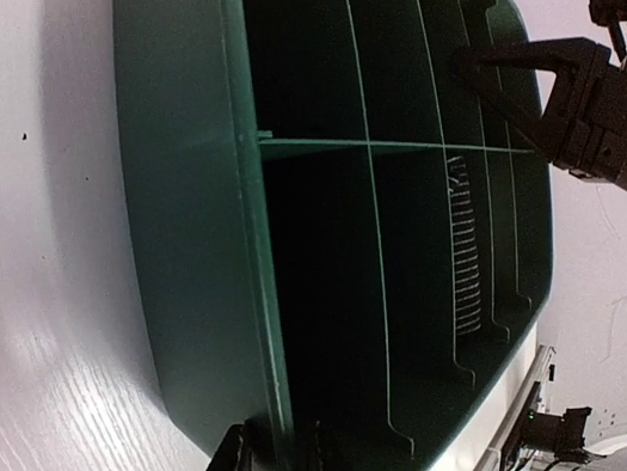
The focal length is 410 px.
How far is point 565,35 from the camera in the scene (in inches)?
21.02

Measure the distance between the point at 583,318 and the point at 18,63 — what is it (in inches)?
32.43

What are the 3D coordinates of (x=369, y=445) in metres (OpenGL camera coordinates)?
(0.022, -0.078, -0.139)

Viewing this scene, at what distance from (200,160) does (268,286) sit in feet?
0.108

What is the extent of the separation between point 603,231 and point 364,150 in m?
0.658

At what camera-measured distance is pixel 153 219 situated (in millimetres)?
116

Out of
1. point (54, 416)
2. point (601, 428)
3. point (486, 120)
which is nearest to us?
point (54, 416)

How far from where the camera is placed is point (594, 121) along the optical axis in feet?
0.496

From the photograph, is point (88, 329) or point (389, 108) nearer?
point (88, 329)

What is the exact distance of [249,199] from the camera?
78 millimetres

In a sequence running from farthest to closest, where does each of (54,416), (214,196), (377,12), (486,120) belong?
1. (486,120)
2. (377,12)
3. (54,416)
4. (214,196)

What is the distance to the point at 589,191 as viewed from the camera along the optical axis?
579 millimetres

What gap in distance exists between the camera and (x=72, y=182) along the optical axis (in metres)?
0.119

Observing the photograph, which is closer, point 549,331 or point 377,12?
point 377,12

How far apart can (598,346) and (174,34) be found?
32.23 inches

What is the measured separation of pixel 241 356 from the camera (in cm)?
8.8

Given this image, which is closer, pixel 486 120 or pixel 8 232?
pixel 8 232

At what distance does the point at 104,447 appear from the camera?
0.124 m

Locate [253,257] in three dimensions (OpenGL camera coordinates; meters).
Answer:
(-0.012, -0.004, -0.079)

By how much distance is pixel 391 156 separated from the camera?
177 mm

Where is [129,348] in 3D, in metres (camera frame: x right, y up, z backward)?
(-0.067, -0.042, -0.135)

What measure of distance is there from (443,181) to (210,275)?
4.41 inches

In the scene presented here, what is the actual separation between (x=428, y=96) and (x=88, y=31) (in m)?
0.137
